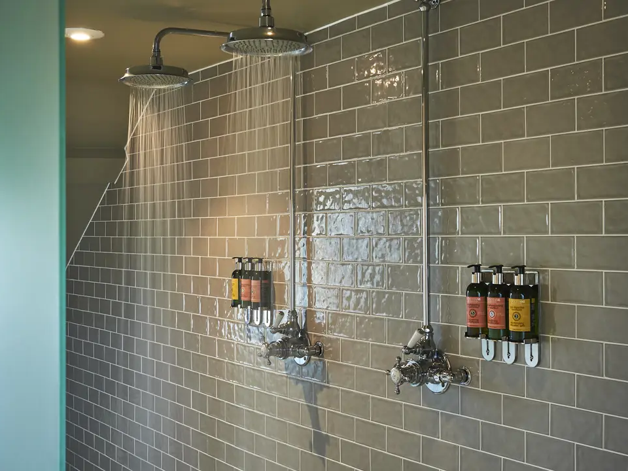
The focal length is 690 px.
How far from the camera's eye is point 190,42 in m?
2.79

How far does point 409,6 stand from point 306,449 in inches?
64.8

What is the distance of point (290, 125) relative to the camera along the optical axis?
267cm

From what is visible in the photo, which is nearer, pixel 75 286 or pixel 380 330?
pixel 380 330

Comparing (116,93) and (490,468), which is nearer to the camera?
(490,468)

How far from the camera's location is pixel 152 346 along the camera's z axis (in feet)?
11.3

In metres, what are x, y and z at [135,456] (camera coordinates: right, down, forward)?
(-0.90, 1.11, 3.47)

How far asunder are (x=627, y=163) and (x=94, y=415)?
307 cm

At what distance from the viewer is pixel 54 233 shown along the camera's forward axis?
0.96 metres

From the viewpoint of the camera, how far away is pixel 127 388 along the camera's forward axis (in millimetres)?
3537

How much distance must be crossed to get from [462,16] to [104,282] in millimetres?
2384

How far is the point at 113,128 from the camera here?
298cm

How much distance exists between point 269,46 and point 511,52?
27.1 inches

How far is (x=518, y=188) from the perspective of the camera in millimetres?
1860

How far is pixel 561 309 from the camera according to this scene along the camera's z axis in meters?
1.76

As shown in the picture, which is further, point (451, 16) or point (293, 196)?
point (293, 196)

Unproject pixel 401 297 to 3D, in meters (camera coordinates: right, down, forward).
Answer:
(0.28, 0.20, 2.23)

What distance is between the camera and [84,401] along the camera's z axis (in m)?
3.81

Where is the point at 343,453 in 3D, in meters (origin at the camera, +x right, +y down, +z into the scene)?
(0.11, 0.78, 2.47)

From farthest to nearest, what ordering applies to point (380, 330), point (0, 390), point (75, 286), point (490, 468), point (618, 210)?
point (75, 286) → point (380, 330) → point (490, 468) → point (618, 210) → point (0, 390)

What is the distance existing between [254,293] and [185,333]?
0.66 meters

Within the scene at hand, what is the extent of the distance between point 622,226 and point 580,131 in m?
0.26

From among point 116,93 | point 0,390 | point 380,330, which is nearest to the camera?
point 0,390
